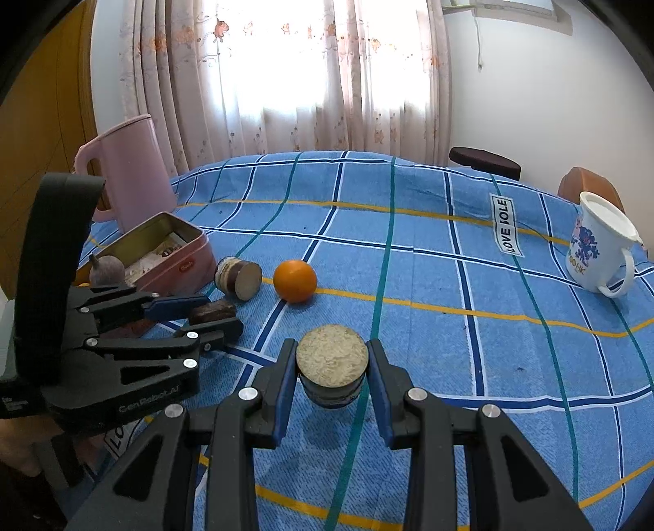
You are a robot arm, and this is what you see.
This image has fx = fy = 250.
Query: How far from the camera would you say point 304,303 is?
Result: 0.202 m.
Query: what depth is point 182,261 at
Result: 0.199 m.
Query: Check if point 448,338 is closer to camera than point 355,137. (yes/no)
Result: Yes.
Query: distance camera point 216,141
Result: 0.883 m.
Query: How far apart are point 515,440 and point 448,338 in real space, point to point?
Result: 0.119 m.
